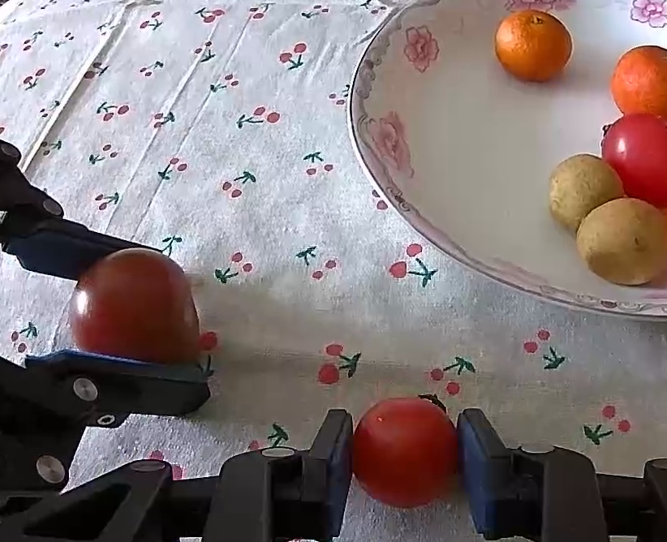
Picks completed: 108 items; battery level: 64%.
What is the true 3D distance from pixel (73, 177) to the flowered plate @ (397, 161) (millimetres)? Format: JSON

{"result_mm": 151}

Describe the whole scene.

Two black grippers each hold a red, tomato-like item over a white cloth printed with small red cherries. At the upper right is a white dish with pink flowers, holding orange citrus fruits, a red tomato-like item and two round tan items.

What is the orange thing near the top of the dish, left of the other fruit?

A small orange citrus fruit.

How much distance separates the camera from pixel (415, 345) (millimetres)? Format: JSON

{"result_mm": 186}

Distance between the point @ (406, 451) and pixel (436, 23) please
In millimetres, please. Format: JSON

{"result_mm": 179}

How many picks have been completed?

108 items.

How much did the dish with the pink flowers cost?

Can't tell from the photo.

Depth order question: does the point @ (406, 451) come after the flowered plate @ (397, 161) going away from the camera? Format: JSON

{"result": false}

